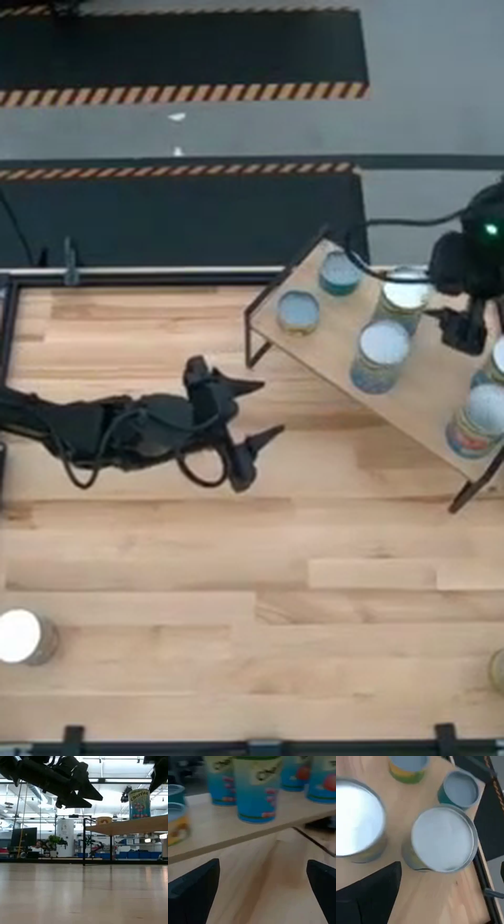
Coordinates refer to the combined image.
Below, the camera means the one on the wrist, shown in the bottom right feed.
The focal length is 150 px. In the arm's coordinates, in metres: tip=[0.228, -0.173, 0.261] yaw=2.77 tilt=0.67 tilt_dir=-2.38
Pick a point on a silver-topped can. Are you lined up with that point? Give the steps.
Silver-topped can: at (443, 840)
Where the gripper would land, going straight down: (440, 869)
Gap right in the picture ≈ 0.002 m
Gap up in the picture ≈ 0.028 m
Picture right, in the arm's axes = (cos(yaw), sin(yaw)) = (cos(2.77), sin(2.77)) = (-0.932, 0.363)
Picture up, in the arm's axes = (-sin(yaw), cos(yaw)) = (-0.363, -0.932)
Move = gap right * picture right + gap up * picture up = 0.002 * (-0.932, 0.363) + 0.028 * (-0.363, -0.932) = (-0.012, -0.025) m
Target = tip + move = (0.228, -0.173) + (-0.012, -0.025) = (0.216, -0.198) m
Distance to move = sqrt((-0.012)^2 + (-0.025)^2) = 0.028 m
Lined up (within 0.02 m)? 0.028 >= 0.02, so no
